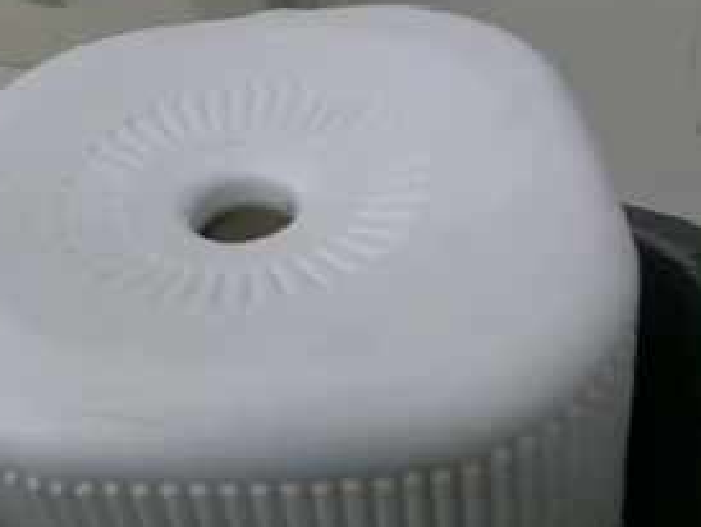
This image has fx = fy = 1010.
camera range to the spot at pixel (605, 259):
7.1 centimetres
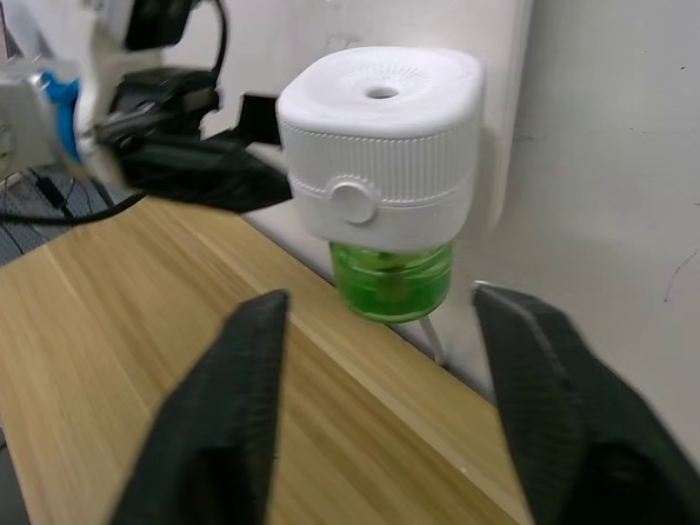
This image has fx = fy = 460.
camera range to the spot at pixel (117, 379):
38.9 centimetres
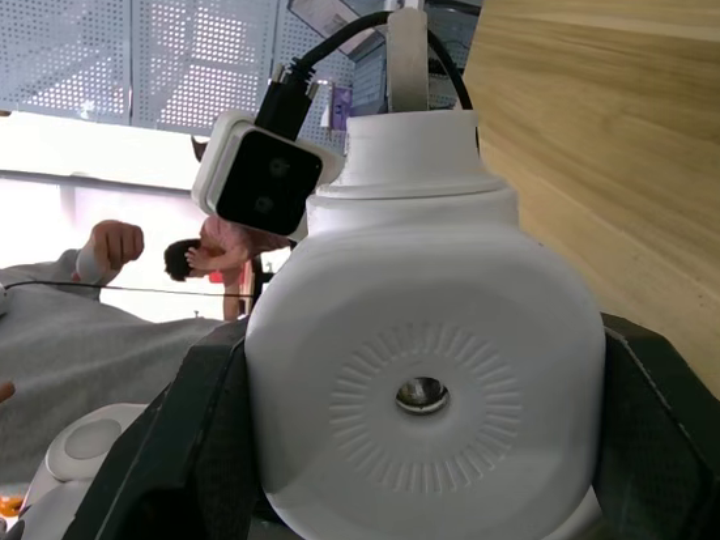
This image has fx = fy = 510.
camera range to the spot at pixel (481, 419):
8.1 centimetres
